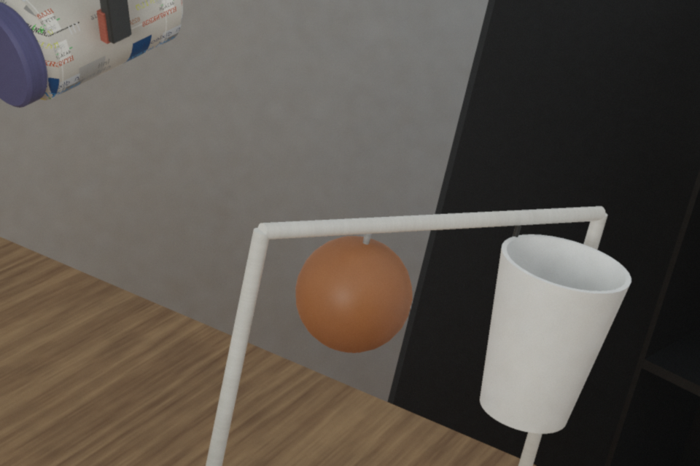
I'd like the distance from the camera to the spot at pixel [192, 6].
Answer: 2.79 m.
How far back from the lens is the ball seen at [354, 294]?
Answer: 0.82 m.
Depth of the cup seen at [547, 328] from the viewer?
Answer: 0.86 m.
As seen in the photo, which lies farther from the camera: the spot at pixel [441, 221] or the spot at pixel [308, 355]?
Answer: The spot at pixel [308, 355].
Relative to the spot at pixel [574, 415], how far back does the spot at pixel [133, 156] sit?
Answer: 0.67 m.
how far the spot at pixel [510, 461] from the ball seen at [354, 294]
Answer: 0.52 m.
